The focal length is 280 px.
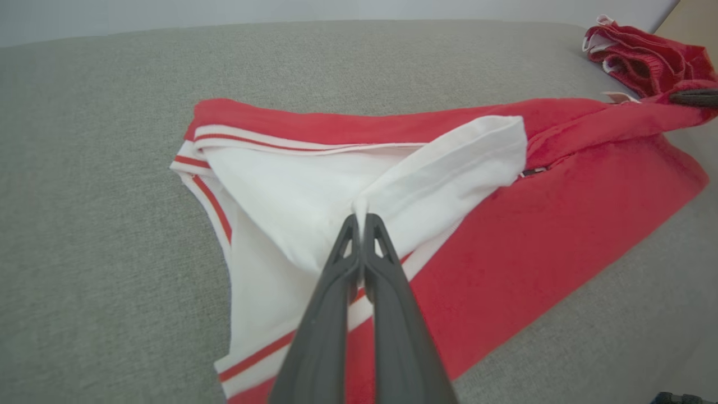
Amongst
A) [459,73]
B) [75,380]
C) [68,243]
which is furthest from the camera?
[459,73]

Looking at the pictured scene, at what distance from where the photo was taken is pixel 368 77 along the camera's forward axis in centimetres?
23.9

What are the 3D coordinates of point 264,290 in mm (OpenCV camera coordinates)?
(-42, 44, 125)

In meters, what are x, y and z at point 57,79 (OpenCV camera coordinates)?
(-0.237, -0.091, 0.202)

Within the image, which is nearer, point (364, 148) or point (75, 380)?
point (75, 380)

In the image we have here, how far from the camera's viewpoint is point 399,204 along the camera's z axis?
0.429ft

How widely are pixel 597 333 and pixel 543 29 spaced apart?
0.483 metres

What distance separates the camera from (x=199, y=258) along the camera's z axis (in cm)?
13.1

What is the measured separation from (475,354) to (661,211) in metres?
0.206

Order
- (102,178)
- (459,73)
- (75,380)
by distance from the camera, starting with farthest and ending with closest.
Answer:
(459,73), (102,178), (75,380)

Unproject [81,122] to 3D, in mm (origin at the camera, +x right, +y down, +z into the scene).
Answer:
(-183, -48, 174)

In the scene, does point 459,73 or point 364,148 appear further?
point 459,73

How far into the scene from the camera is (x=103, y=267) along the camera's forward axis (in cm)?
12.3

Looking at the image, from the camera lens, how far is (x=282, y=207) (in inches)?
5.07

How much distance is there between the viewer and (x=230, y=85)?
211 mm

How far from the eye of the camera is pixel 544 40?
1.284ft

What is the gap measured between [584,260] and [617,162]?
0.107 meters

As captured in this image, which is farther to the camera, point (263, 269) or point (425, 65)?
point (425, 65)

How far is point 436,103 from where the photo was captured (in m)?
0.227

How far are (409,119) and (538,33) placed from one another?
0.378 m

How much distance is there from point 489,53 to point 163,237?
14.20 inches

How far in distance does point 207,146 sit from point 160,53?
0.173 metres

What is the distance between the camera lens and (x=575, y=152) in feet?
0.665
